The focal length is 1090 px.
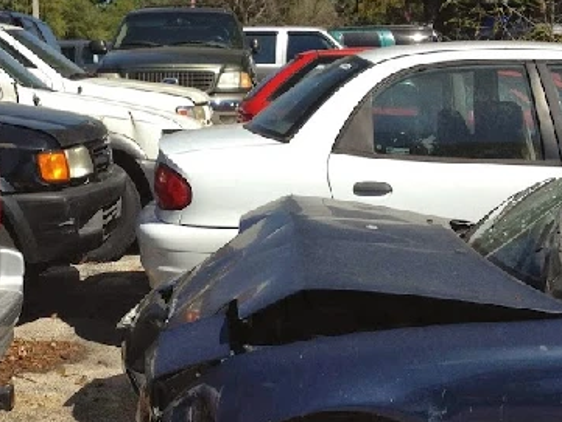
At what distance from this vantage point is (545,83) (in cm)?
562

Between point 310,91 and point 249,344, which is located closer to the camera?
point 249,344

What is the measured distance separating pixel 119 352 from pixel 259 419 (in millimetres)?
2808

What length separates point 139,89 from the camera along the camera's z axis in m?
10.3

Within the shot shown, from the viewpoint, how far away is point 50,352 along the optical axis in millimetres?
5995

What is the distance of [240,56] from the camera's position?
1297cm

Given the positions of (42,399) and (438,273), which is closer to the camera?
(438,273)

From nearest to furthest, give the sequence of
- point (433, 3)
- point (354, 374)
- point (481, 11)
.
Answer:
point (354, 374) < point (481, 11) < point (433, 3)

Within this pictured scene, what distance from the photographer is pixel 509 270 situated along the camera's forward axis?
4021 millimetres

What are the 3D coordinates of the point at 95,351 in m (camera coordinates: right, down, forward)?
(-1.04, 0.79, 6.07)

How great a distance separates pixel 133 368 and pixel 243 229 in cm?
94

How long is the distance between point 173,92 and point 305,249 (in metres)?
6.69

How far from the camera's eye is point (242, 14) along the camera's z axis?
58492 mm

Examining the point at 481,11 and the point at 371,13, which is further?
the point at 371,13

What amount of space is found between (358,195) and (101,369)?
1.65 metres

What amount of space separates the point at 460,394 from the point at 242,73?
386 inches

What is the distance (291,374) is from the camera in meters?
3.40

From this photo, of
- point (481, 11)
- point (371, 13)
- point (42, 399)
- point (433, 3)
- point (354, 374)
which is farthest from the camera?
point (371, 13)

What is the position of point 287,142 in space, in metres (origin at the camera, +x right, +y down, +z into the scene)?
(0.03, -0.35, 5.60)

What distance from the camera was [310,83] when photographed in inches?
240

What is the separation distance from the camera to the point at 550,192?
4.49 meters

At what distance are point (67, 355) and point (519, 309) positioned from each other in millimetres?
3152

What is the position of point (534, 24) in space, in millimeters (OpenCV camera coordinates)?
(5122, -3793, 22674)
